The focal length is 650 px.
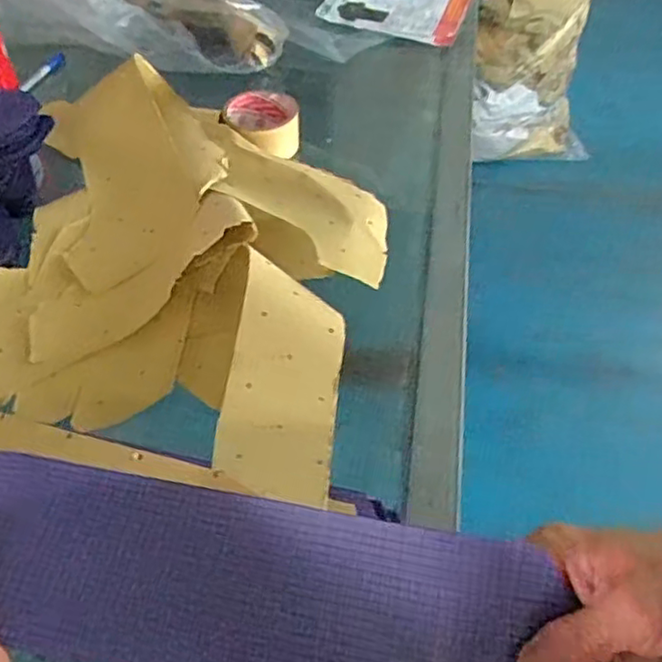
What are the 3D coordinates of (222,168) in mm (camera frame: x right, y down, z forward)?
(-110, -166, 645)

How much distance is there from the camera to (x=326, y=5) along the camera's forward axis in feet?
3.026

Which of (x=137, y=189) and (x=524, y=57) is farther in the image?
(x=524, y=57)

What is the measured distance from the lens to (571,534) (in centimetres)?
34.6

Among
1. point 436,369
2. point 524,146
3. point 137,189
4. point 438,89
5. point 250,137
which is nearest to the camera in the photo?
point 137,189

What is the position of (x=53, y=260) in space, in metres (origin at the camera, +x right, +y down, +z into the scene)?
(-0.262, -0.066, 0.589)

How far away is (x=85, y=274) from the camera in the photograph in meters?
0.584

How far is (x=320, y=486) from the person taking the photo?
466 mm

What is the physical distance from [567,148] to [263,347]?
57.60 inches

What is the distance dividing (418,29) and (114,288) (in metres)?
0.600

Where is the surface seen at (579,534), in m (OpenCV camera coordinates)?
(0.125, 0.103, 0.346)

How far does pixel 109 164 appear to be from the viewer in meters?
0.643

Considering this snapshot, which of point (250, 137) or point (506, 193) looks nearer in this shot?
point (250, 137)

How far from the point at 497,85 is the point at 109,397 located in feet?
4.293

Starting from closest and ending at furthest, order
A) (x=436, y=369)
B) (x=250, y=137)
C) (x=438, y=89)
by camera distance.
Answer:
(x=250, y=137) → (x=438, y=89) → (x=436, y=369)

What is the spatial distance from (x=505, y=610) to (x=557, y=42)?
1488mm

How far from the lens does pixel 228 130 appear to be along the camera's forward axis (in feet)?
2.238

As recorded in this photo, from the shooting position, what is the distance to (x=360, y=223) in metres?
0.622

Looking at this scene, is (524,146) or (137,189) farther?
(524,146)

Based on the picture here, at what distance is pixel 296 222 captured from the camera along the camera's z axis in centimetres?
60.1

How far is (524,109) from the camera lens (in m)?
1.607

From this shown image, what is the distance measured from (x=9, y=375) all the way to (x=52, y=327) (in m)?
0.054

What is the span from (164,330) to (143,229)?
0.375ft
